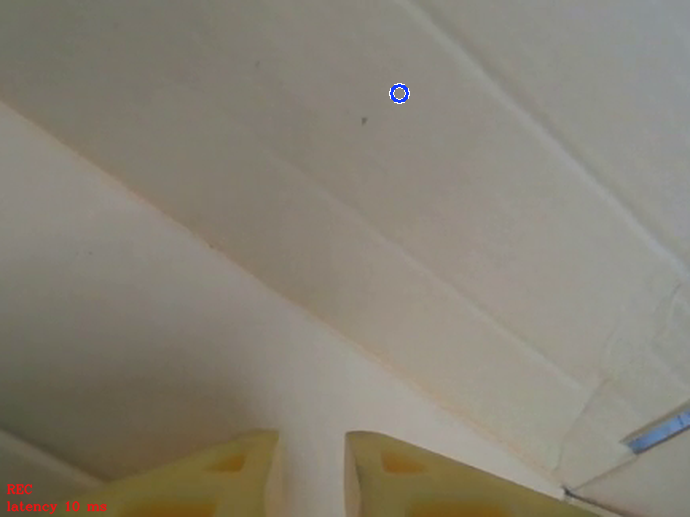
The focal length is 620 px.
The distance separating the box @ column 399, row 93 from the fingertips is 5.7 centimeters.
